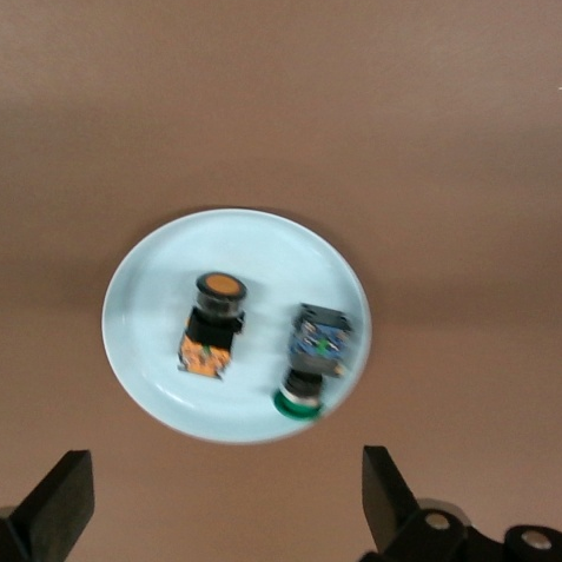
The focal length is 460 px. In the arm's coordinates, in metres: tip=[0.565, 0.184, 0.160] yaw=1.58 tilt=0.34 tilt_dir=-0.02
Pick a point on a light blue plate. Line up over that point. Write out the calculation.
Light blue plate: at (288, 266)
Going straight down, the gripper lands at: (246, 273)
Offset right in the picture ≈ 0.029 m
Offset up in the picture ≈ 0.005 m
Picture right, in the arm's axes = (cos(yaw), sin(yaw)) = (cos(1.58), sin(1.58)) = (-0.009, 1.000)
Picture up, in the arm's axes = (-sin(yaw), cos(yaw)) = (-1.000, -0.009)
Move = offset right × picture right + offset up × picture up = 0.029 × (-0.009, 1.000) + 0.005 × (-1.000, -0.009) = (-0.005, 0.029) m
New position = tip + move = (0.565, 0.184) + (-0.005, 0.029) = (0.560, 0.213) m
Distance to move = √((-0.005)² + 0.029²) = 0.029 m
Lined up already (within 0.02 m)? 0.029 ≥ 0.02, so no
